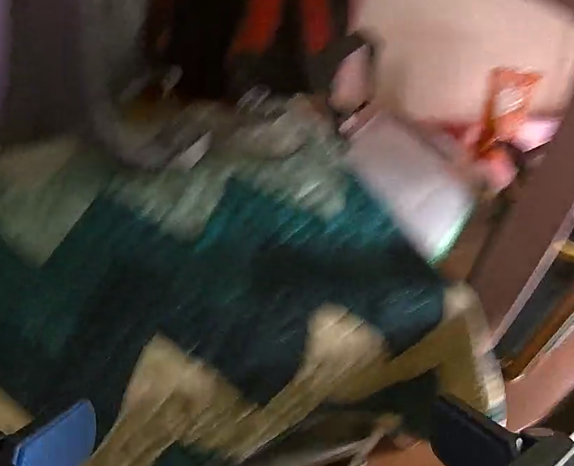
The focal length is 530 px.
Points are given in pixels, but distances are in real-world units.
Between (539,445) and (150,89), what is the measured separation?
557 millimetres

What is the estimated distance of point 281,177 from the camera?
0.575 meters

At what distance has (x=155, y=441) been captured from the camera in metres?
0.379

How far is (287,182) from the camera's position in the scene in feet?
1.874

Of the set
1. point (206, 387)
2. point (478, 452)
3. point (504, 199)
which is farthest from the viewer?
point (504, 199)

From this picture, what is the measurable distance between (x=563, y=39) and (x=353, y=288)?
0.882 m

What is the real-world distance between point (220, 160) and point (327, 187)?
0.400ft

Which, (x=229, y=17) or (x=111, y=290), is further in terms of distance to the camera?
(x=229, y=17)

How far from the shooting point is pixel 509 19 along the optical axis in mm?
887

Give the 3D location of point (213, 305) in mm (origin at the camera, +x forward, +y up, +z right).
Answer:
(428, -59, -60)

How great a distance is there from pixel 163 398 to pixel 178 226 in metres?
0.183

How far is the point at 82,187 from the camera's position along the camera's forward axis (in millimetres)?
513

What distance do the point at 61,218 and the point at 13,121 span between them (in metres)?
0.106

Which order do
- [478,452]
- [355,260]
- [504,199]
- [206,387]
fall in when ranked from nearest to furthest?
[478,452]
[206,387]
[355,260]
[504,199]

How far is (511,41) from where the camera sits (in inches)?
36.31

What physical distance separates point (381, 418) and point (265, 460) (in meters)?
0.148

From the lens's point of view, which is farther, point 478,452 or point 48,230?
point 48,230

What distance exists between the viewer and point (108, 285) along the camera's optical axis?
1.389ft

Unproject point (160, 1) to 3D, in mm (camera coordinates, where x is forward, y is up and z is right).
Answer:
(567, 274, -144)

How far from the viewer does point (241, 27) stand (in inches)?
23.51

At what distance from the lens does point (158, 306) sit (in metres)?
0.416

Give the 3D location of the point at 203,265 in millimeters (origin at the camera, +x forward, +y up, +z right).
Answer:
(459, -28, -73)

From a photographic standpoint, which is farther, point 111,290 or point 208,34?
point 208,34
